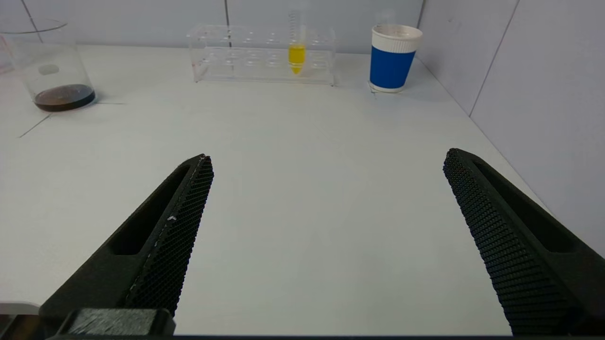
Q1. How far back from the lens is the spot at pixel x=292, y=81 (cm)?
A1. about 52.8 cm

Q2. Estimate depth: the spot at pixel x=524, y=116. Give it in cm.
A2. about 34.4 cm

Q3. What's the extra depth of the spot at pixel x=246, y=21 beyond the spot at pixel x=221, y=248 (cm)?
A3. about 37.3 cm

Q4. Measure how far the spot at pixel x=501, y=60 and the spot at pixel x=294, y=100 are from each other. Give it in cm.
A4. about 28.1 cm

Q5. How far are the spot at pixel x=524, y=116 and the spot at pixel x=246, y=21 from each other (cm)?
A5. about 53.1 cm

